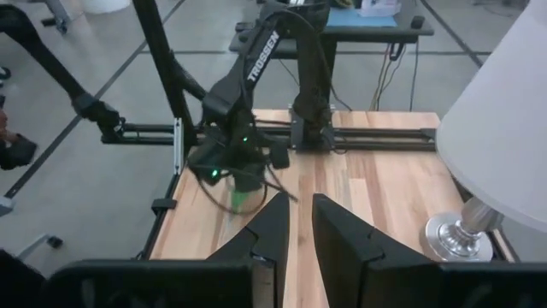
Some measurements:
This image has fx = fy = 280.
The 3D distance between the point at <74, 236> and the point at <347, 78> comes to 8.3 feet.
The 3D distance between the point at <313, 156> and the point at <68, 50> comes to 12.4 feet.
The 3D distance between the point at <102, 32> and the point at <227, 169> comes to 13.5 feet.
The image puts the point at <227, 169> at a depth of 1.7 feet.
The depth of the point at <173, 281> is 0.1 feet.
Along the camera's viewing axis, the point at <313, 156> is 2.6 feet out.
In this image, the depth of the point at <68, 50> is roughly 10.7 feet.
